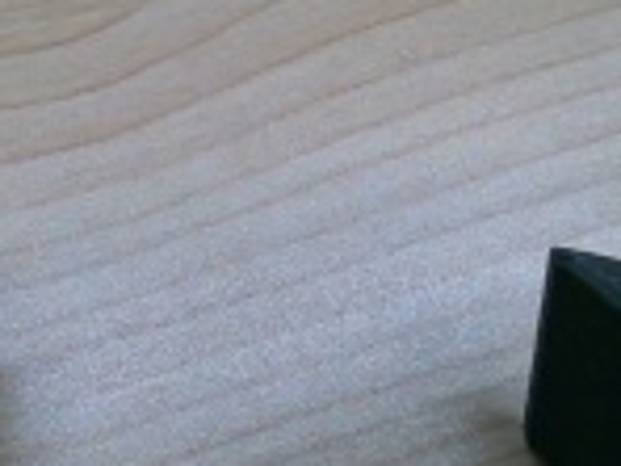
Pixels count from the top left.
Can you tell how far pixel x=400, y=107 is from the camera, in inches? Approximately 5.4 in
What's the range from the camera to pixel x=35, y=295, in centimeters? Approximately 11.3 cm
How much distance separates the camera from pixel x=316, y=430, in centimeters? Approximately 11.0 cm
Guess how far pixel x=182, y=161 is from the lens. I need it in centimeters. Approximately 12.7 cm
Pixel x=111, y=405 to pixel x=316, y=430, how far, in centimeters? Approximately 2.5 cm
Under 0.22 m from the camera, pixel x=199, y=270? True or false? True
